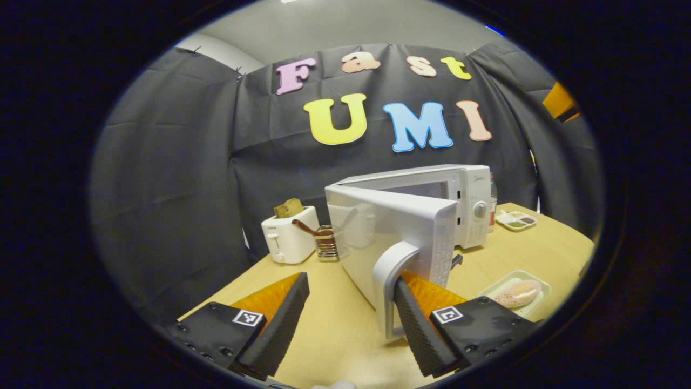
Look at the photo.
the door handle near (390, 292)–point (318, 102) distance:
1.055 meters
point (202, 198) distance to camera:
0.644 meters
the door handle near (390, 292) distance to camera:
0.115 meters
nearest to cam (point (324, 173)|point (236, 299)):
point (236, 299)
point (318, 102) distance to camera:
0.868 meters
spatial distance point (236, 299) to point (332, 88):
1.223 meters
